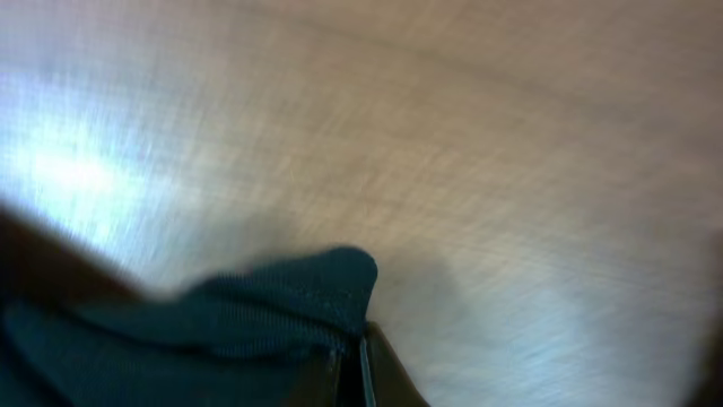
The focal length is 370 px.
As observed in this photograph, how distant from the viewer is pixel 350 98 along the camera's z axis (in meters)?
0.144

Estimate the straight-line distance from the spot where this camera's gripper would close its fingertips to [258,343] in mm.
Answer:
53

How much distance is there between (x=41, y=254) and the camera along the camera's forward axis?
0.134 meters

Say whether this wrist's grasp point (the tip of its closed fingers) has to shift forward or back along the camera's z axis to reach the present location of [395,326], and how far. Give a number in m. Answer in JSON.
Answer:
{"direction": "forward", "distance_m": 0.044}

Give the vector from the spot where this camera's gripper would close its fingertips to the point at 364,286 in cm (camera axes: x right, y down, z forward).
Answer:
(0.3, -0.3, 4.3)

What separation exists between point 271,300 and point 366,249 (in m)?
0.039

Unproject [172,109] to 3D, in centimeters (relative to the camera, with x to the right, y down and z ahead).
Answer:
(-7.2, -3.6, 14.0)

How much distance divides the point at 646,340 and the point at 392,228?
0.109 m

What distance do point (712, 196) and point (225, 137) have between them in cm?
19.7

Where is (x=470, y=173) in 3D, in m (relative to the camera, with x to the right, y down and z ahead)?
(0.044, -0.011, 0.144)

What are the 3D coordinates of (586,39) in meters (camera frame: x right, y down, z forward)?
(0.095, -0.068, 0.151)

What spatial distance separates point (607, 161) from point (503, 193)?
0.151ft

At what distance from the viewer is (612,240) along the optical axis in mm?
145

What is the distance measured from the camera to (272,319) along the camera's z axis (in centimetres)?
13.0

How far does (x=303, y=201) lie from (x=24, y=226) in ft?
0.340

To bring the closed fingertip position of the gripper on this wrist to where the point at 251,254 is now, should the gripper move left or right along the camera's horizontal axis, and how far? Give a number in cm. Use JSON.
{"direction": "left", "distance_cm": 4.0}

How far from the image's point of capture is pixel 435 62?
0.147 meters

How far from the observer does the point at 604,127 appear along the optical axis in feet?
0.487

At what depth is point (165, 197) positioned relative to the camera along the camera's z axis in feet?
0.453

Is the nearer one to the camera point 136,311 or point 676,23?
point 136,311

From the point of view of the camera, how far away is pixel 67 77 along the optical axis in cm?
13.9

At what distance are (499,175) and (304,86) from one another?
8.5 cm

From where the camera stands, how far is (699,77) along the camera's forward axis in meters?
0.152

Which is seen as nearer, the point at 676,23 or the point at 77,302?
the point at 77,302
